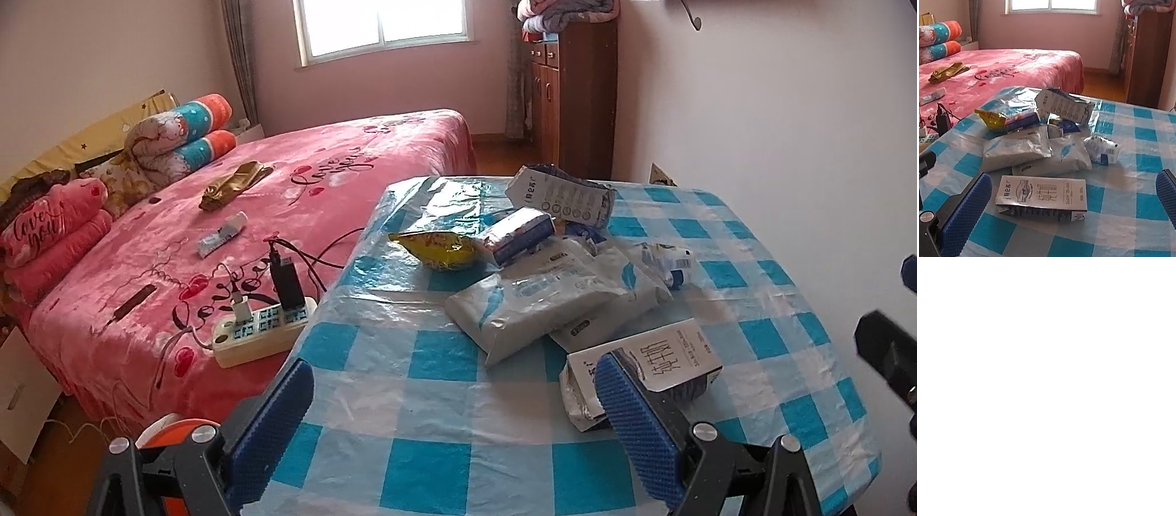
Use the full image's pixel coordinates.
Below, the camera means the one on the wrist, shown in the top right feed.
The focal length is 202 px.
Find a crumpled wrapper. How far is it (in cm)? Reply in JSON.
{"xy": [1102, 150], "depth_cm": 38.0}
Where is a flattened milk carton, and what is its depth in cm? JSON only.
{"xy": [1041, 200], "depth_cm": 26.3}
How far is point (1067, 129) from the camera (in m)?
0.449
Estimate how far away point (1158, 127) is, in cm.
51.2
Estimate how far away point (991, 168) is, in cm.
32.5
